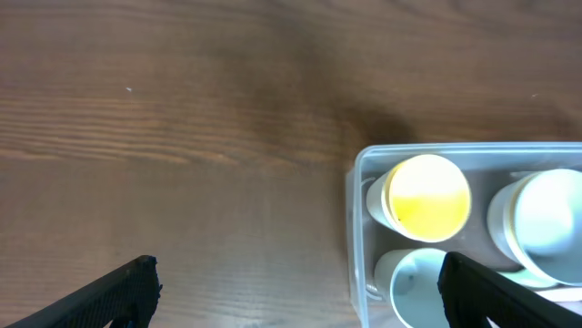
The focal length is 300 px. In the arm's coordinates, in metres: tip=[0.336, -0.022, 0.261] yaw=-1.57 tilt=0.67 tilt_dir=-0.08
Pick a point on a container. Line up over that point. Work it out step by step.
Container: pixel (506, 158)
Going straight down, the gripper lands at: (278, 238)
Gap right in the picture ≈ 0.240 m
Gap up in the picture ≈ 0.088 m
Picture right, in the arm's axes = (cos(yaw), sin(yaw)) = (cos(-1.57), sin(-1.57)) = (0.001, -1.000)
Picture up, in the arm's axes = (-sin(yaw), cos(yaw)) = (1.000, 0.001)
Move = gap right × picture right + gap up × picture up = 0.240 × (0.001, -1.000) + 0.088 × (1.000, 0.001) = (0.088, -0.240) m
Target = tip + move = (0.336, -0.022) + (0.088, -0.240) = (0.424, -0.262) m
Distance to move = √(0.088² + (-0.240)²) = 0.256 m
Lined up to begin with (within 0.02 m)? 0.256 ≥ 0.02, so no
